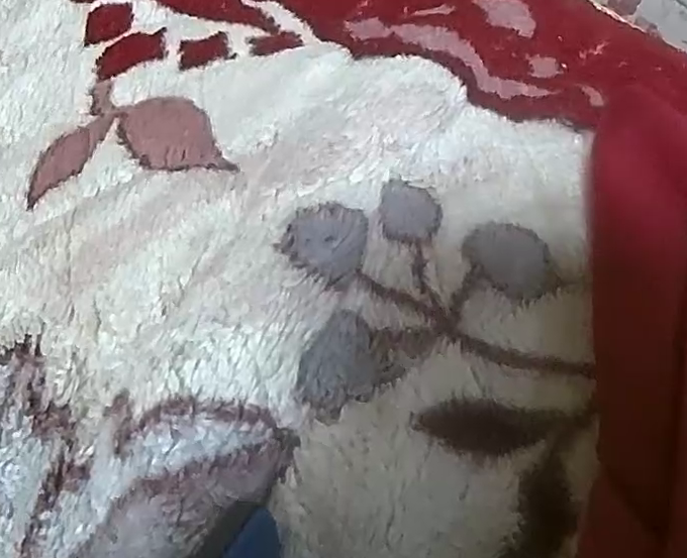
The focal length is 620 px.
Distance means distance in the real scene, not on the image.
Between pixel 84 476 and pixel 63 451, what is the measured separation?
0.011 metres

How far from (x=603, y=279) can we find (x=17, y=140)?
20.5 cm

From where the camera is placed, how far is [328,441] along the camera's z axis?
13.2cm

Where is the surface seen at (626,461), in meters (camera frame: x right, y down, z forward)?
(0.060, 0.039, 0.119)

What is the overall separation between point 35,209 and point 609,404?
0.584 feet

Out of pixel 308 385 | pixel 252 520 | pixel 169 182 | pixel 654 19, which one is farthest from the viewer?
pixel 654 19

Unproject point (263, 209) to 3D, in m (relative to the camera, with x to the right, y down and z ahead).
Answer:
(-0.021, -0.018, 0.162)

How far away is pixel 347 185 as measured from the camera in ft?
0.538

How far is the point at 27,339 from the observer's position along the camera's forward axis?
6.05 inches

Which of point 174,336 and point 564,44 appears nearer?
point 174,336

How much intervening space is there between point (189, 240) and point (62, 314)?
0.041 m

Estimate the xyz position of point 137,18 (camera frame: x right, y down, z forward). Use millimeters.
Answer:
(-95, -112, 246)

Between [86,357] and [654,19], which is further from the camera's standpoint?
[654,19]

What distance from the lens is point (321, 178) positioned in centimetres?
16.4

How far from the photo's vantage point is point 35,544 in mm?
118

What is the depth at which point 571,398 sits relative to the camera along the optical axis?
5.42 inches

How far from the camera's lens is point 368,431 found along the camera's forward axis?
0.438ft

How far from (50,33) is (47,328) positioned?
0.149 m

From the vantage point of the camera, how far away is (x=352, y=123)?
17.8cm

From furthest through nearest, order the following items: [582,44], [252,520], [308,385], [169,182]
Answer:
1. [582,44]
2. [169,182]
3. [308,385]
4. [252,520]

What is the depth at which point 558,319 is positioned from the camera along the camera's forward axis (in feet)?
0.493

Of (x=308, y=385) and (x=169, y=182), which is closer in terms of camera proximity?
(x=308, y=385)

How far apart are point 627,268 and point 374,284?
6.3 cm
